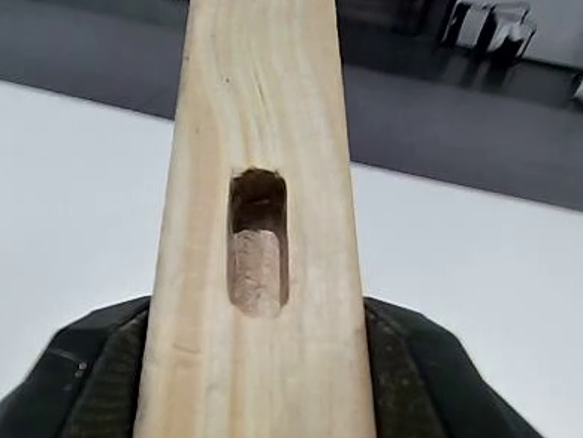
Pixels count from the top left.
[request] Tell me the distance between the camera and pixel (163, 428).
[reply] 66 mm.
[request] How far off is pixel (33, 395) from whoever took this picture?
[reply] 54 mm.
[request] How far apart are pixel (295, 329) and pixel (163, 431) in real space, point to point?
[reply] 28 mm.
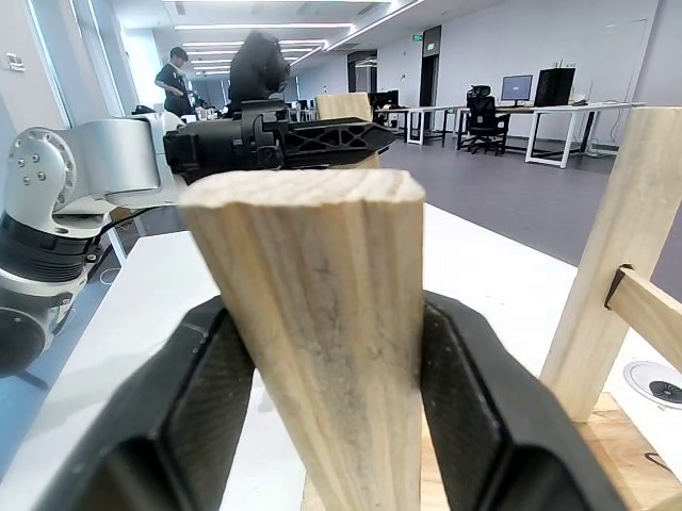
[request] Tell me the distance between the camera and pixel (348, 385).
[reply] 81 mm.
[request] How far off is pixel (124, 278) from whoever took this picture?
[reply] 545 mm.
[request] How far apart are pixel (348, 385) and pixel (141, 134) in real space, point to point?
[reply] 220 mm.
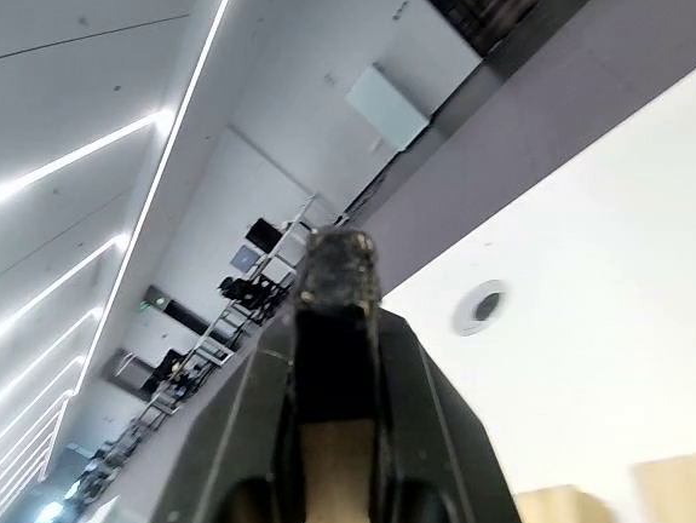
[request] Tell me the distance between the camera and pixel (305, 269).
[reply] 69 mm.
[request] How far off is pixel (684, 505) from whoever took this picture?
[reply] 120 mm.
[request] How far apart are pixel (355, 466) and pixel (684, 505) in real space, point to point?
[reply] 135 mm.
